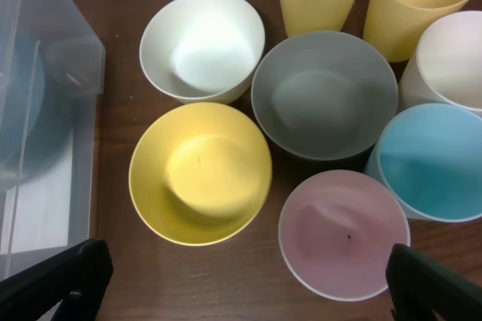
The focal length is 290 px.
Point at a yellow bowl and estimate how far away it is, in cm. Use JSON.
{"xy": [200, 173], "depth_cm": 27.8}
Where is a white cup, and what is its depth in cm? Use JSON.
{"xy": [203, 44], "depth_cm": 31.7}
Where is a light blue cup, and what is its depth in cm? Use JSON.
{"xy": [440, 163], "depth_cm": 23.1}
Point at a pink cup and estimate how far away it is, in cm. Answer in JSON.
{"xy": [343, 223], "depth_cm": 24.8}
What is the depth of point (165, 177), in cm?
27.5
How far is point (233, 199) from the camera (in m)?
0.27
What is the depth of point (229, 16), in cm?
29.5
